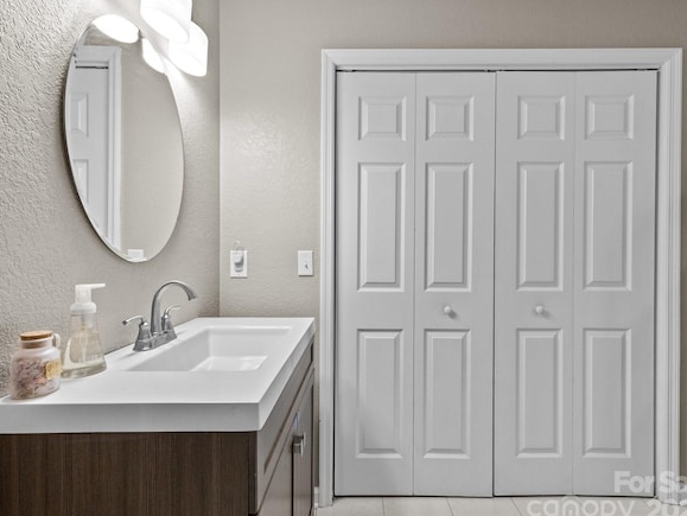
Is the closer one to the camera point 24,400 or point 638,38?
point 24,400

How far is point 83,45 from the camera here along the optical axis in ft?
3.91

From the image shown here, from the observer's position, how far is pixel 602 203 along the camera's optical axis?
215 cm

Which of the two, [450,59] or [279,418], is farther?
[450,59]

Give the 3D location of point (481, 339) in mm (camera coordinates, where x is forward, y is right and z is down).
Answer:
(2193, 650, 386)

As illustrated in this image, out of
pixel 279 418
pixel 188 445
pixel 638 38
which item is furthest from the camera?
pixel 638 38

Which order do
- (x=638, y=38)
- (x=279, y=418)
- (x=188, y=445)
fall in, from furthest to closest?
1. (x=638, y=38)
2. (x=279, y=418)
3. (x=188, y=445)

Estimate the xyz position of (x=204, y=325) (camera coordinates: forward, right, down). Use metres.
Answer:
(1.80, -0.53, 0.26)

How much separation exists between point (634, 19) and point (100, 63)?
226cm

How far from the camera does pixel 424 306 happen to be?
220 centimetres

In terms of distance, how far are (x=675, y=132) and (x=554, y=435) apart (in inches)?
59.3

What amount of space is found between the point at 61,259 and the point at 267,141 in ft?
4.17

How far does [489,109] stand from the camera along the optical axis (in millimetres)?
2161

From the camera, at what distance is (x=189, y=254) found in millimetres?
1923

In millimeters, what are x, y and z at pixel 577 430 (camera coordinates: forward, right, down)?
(2174, 1099, 808)

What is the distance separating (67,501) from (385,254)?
5.20 ft

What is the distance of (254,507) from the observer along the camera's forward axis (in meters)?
0.86

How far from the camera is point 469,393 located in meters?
2.19

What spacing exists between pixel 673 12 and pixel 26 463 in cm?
288

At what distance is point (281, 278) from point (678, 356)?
6.12ft

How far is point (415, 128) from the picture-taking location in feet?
7.14

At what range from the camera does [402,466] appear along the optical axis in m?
2.21

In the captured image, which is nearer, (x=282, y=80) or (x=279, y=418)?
(x=279, y=418)
